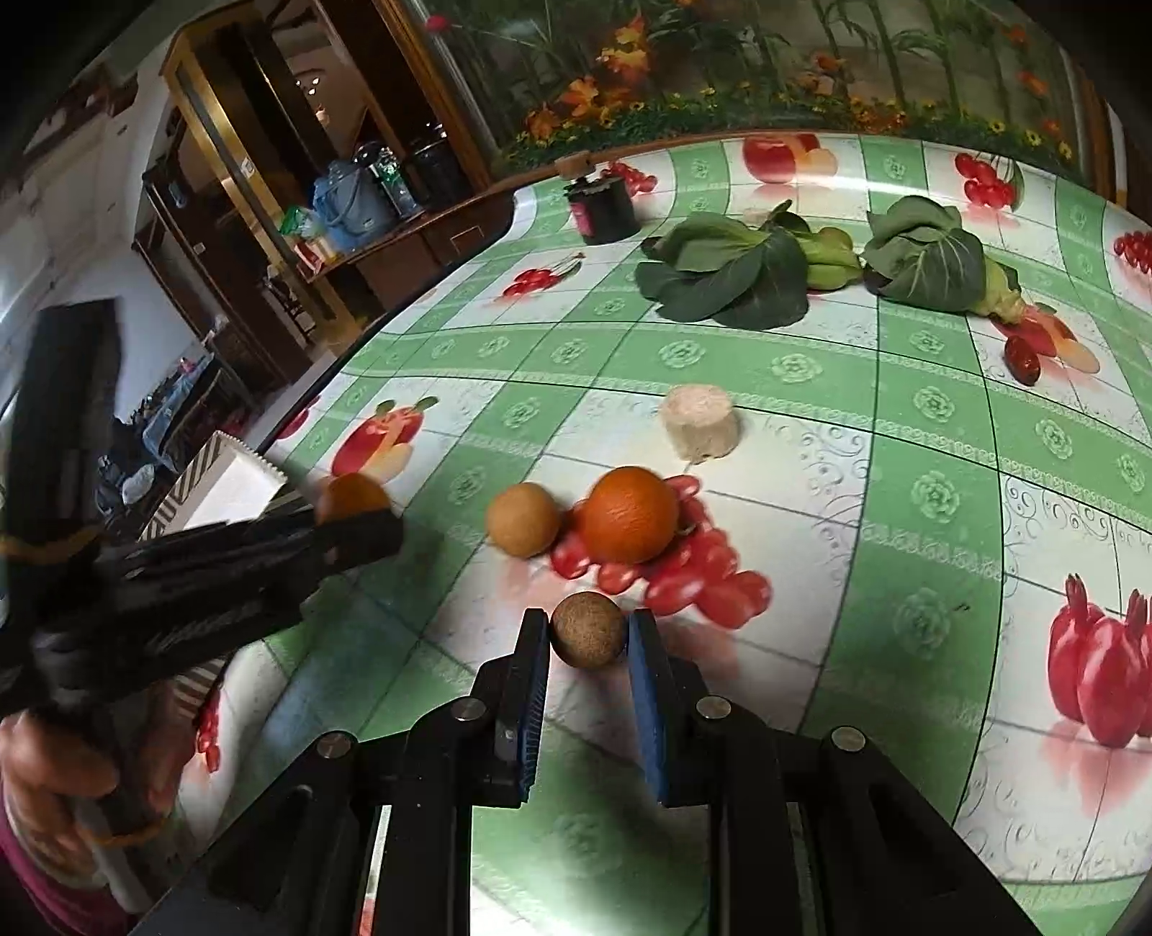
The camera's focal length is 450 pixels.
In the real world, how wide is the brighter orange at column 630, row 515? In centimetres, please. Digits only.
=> 3.0
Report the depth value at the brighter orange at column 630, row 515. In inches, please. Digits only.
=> 5.2
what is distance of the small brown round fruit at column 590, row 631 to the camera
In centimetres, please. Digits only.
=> 11.4
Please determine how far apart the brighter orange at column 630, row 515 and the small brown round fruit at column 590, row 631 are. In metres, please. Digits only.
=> 0.038
